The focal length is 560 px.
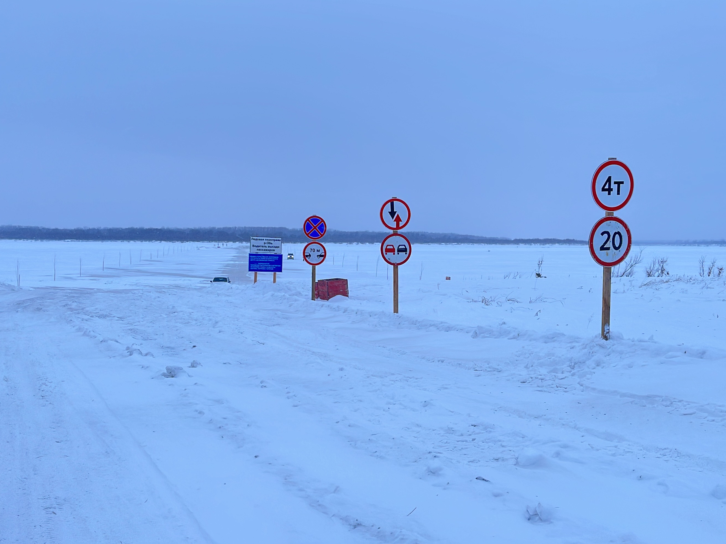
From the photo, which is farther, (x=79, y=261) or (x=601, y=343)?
(x=79, y=261)

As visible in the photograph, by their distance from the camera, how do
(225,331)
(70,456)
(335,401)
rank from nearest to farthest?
1. (70,456)
2. (335,401)
3. (225,331)

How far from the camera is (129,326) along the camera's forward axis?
12095 mm

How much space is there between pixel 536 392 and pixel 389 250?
6.60 meters

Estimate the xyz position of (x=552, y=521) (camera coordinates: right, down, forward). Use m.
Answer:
(1.25, 1.64, 3.64)

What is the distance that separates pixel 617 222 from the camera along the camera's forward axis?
25.7 feet

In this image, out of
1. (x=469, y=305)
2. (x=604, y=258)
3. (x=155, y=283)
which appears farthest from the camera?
(x=155, y=283)

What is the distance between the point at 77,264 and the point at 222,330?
3498cm

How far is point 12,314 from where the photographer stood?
47.9 ft

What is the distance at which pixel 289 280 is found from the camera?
26.6 m

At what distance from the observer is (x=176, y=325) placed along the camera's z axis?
12280 mm

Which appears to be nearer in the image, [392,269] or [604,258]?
[604,258]

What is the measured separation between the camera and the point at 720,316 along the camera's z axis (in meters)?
10.8

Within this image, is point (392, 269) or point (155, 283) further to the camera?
point (392, 269)

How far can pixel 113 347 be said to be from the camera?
973 centimetres

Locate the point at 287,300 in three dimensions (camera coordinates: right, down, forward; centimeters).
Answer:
(-210, 80, 1600)

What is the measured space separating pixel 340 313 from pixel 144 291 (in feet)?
32.6

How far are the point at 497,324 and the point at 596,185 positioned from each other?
327 cm

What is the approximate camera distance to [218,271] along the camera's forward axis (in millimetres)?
34235

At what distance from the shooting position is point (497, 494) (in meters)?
4.03

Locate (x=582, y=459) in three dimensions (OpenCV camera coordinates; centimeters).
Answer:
(184, 157, 462)

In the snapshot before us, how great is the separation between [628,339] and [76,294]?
58.7 ft

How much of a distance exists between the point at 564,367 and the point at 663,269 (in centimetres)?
2089
